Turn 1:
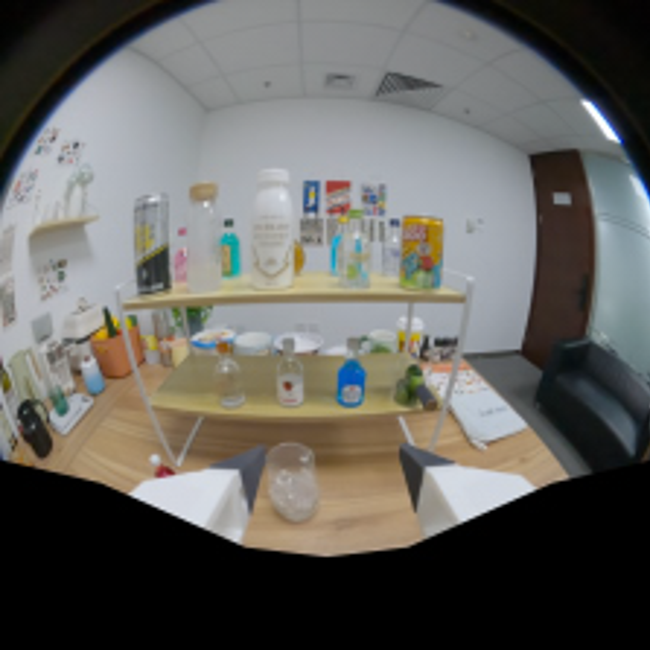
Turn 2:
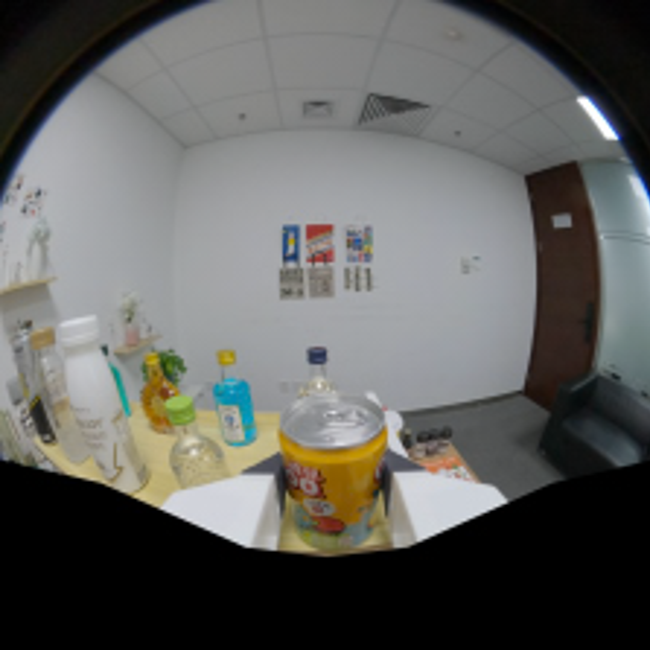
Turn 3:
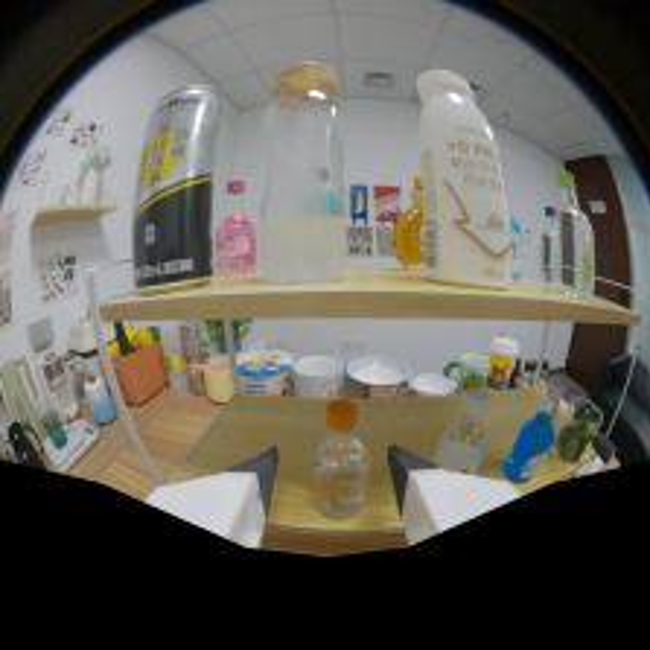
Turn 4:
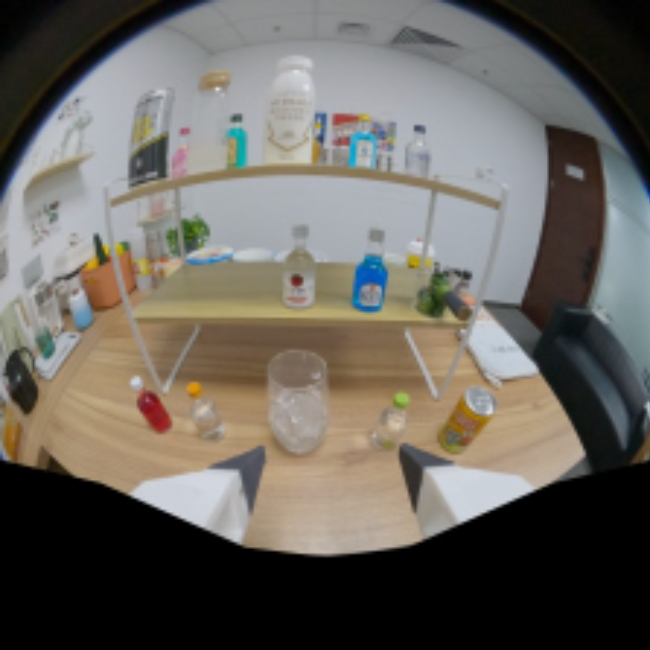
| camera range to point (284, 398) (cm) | 24.3 |
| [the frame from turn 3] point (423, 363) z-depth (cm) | 204.0 |
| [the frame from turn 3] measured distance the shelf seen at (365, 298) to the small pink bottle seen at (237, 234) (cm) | 17.5 |
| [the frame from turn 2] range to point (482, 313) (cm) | 203.7 |
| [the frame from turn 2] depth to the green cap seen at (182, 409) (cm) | 11.8 |
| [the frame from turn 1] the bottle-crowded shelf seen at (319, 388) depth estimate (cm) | 40.0 |
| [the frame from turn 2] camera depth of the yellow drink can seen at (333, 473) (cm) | 8.9 |
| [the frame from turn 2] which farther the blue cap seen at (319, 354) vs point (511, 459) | point (511, 459) |
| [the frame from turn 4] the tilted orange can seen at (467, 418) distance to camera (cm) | 27.0 |
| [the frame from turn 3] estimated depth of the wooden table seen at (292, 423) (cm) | 27.7 |
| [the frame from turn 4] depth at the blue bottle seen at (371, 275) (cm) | 28.8 |
